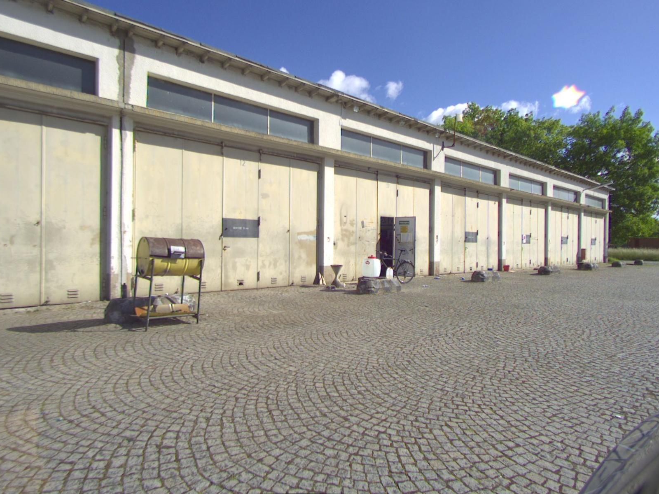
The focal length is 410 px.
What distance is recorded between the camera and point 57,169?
7.56 metres

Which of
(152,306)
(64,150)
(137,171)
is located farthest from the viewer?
(137,171)

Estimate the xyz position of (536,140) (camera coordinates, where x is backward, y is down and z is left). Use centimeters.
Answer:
(-3632, -877, -1768)

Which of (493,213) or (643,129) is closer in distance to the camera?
(493,213)

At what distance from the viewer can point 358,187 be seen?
44.3ft

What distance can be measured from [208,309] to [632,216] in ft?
124

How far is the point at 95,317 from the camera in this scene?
22.1 ft

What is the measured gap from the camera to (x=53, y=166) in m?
7.53

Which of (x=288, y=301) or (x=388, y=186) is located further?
(x=388, y=186)

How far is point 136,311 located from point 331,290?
559cm

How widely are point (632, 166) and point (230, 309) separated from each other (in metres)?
39.8

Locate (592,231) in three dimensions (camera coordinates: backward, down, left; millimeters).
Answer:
(-30408, -1078, -18611)

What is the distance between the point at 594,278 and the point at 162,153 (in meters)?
16.6

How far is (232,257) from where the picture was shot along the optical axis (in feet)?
33.8

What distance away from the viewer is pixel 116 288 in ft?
27.1

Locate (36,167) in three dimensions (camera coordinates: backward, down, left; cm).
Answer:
(-733, -144, 552)

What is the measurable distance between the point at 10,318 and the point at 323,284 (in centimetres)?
758

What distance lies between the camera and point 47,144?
24.4 feet

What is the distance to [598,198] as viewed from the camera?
31436 mm

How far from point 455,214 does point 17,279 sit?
15.4 metres

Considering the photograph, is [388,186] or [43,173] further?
[388,186]

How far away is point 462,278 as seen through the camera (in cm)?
1547

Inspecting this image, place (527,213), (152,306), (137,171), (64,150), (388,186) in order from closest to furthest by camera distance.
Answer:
(152,306)
(64,150)
(137,171)
(388,186)
(527,213)
